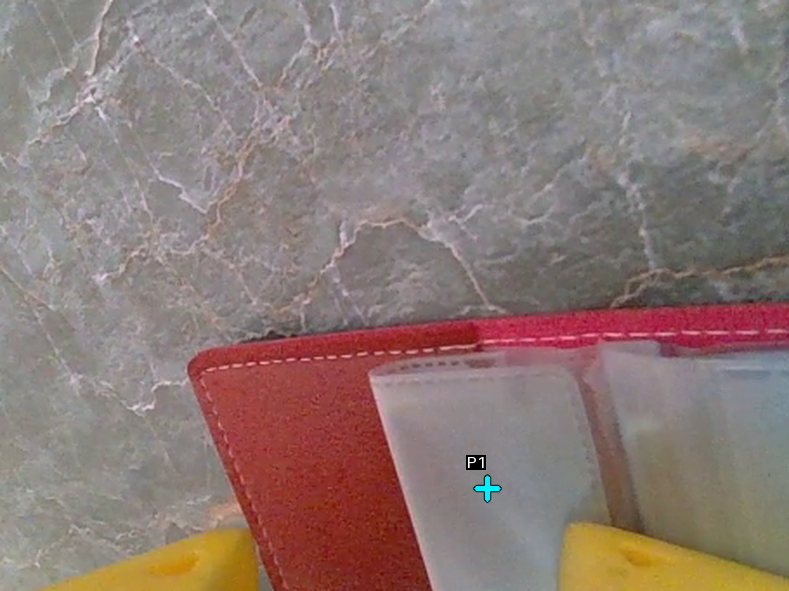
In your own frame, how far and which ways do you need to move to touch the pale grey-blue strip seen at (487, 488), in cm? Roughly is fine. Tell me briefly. Roughly 1 centimetre right, 1 centimetre up and 1 centimetre forward.
